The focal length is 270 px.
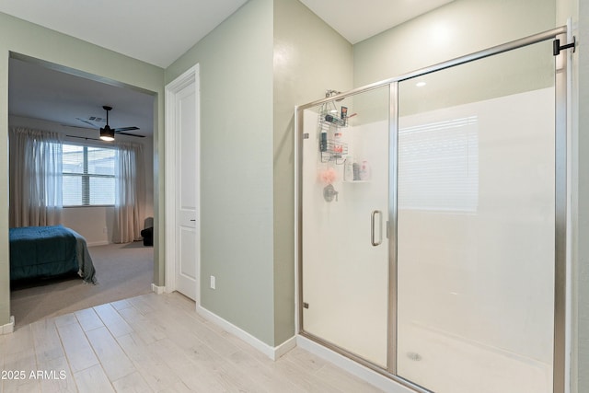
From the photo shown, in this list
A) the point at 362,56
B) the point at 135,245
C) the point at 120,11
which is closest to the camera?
the point at 120,11

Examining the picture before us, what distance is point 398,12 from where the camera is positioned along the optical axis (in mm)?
2209

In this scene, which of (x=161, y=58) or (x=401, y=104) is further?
(x=161, y=58)

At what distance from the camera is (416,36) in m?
2.28

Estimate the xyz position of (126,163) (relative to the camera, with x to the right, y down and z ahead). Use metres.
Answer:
(-4.04, -0.80, 6.43)

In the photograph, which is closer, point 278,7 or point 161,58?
point 278,7

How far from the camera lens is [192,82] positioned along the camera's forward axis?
9.39 feet

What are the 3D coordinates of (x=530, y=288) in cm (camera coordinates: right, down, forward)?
(158, 62, 179)

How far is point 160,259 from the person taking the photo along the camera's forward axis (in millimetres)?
3133

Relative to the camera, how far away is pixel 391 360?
166 cm

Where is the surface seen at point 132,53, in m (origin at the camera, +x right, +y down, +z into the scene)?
(-1.72, -1.51, 2.82)

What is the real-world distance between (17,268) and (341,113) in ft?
13.5

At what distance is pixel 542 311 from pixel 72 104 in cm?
638

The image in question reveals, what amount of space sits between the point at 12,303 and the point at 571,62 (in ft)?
15.5

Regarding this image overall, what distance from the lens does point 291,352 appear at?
2.02 metres

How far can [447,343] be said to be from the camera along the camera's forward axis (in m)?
1.91

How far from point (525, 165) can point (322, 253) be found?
5.08 feet

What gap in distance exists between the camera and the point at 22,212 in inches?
198

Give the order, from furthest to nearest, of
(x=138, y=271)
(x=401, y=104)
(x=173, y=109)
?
(x=138, y=271)
(x=173, y=109)
(x=401, y=104)

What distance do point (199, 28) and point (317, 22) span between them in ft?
3.48

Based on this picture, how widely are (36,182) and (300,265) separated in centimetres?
593

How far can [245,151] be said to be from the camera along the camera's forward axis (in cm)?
214

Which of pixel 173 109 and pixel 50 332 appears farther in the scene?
pixel 173 109
